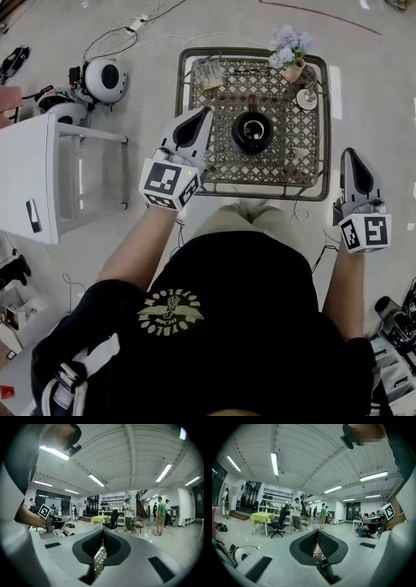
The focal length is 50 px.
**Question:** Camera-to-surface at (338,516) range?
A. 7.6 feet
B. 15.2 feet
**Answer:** B.

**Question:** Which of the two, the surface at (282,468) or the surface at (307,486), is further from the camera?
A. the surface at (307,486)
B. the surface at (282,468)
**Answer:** A.

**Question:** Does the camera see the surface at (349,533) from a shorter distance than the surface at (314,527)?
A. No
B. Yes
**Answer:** B.

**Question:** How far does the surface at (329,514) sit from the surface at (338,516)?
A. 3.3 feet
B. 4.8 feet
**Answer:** A.

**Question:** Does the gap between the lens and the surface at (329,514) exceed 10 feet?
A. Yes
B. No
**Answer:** A.

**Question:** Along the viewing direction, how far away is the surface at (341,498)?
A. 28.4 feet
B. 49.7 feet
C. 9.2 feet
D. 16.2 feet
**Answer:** D.

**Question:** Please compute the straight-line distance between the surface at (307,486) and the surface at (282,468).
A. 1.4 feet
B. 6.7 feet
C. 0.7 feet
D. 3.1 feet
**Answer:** B.

